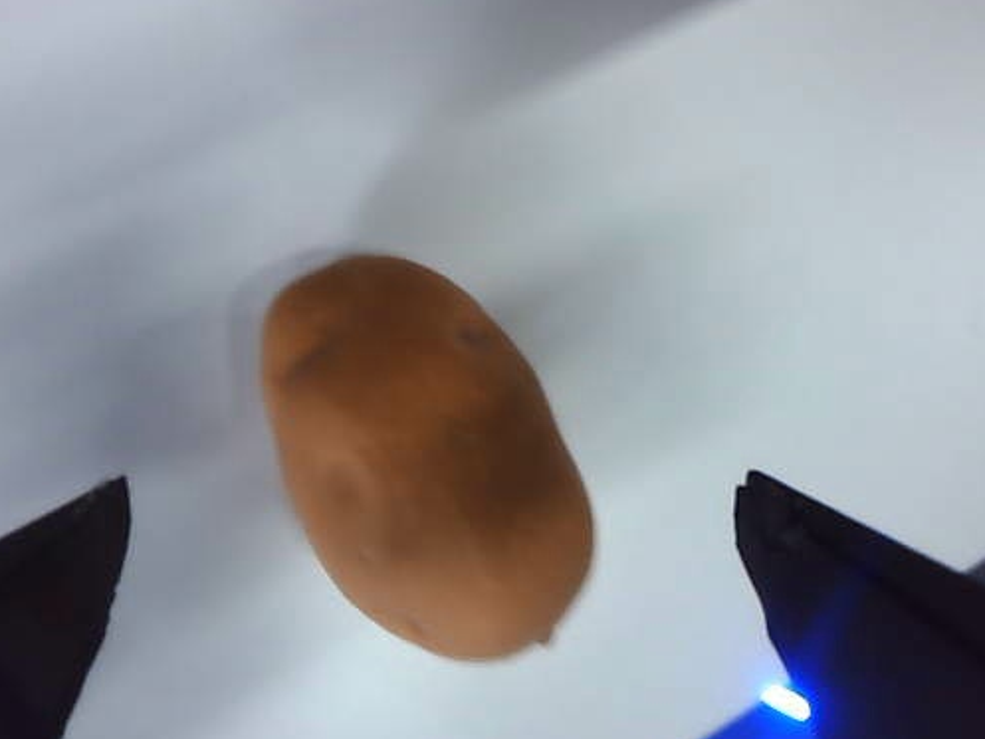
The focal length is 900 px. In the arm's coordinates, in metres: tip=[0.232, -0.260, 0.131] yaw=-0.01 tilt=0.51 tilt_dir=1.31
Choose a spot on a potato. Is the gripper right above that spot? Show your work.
Potato: pixel (425, 454)
Going straight down, the gripper lands at: (413, 494)
Gap right in the picture ≈ 0.002 m
Gap up in the picture ≈ 0.007 m
Picture right, in the arm's axes = (cos(yaw), sin(yaw)) = (cos(-0.01), sin(-0.01)) = (1.000, -0.010)
Picture up, in the arm's axes = (-sin(yaw), cos(yaw)) = (0.010, 1.000)
Move = gap right × picture right + gap up × picture up = 0.002 × (1.000, -0.010) + 0.007 × (0.010, 1.000) = (0.002, 0.007) m
Goal = tip + move = (0.232, -0.260) + (0.002, 0.007) = (0.234, -0.253) m
Distance to move = √(0.002² + 0.007²) = 0.007 m
Lined up (within 0.02 m)? 0.007 < 0.02, so yes
